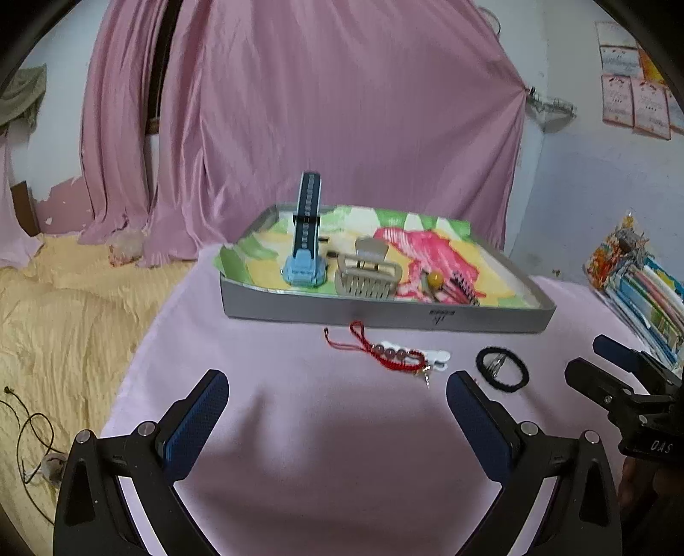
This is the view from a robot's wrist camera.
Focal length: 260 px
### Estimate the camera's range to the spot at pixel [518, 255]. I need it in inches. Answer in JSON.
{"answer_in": 47.9}

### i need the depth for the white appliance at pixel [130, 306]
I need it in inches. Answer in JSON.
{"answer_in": null}

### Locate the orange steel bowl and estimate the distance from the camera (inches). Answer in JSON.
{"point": null, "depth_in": null}

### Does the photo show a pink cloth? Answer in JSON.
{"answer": true}

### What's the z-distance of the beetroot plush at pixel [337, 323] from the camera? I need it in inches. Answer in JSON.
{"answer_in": null}

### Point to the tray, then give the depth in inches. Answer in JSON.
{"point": [385, 310], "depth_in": 8.0}

